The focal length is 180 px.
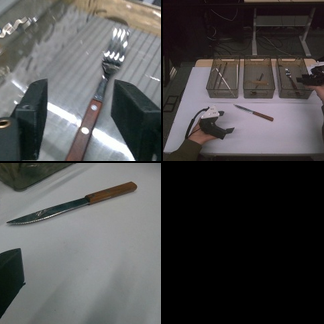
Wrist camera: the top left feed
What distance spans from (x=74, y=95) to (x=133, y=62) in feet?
0.30

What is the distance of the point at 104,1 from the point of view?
0.28m

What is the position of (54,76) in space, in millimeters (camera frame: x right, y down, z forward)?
(-33, -5, 228)

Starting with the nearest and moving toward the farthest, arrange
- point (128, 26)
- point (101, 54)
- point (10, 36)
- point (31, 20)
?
point (10, 36) < point (31, 20) < point (101, 54) < point (128, 26)

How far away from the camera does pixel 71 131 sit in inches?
7.59

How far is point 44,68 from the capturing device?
234 millimetres

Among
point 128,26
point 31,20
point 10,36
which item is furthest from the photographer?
point 128,26

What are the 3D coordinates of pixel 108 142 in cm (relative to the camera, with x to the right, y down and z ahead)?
(2.7, 6.3, 18.7)

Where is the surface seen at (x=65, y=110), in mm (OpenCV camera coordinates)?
(-17, 34, 205)

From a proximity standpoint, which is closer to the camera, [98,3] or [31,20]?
[31,20]

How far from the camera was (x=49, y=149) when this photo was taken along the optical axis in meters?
0.18

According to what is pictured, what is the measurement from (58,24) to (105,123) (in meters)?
0.13

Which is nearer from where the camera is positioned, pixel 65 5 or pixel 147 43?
pixel 65 5

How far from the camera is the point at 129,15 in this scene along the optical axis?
10.85 inches

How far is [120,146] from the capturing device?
0.609 feet

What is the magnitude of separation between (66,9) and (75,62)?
0.07 meters

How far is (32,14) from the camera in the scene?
0.726 feet

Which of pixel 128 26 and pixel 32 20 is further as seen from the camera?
pixel 128 26

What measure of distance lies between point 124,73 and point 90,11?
0.374ft

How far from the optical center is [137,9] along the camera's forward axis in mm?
267

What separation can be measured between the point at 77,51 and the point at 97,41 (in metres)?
0.03

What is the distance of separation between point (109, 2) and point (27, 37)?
0.16 metres

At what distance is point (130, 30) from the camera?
0.899 feet
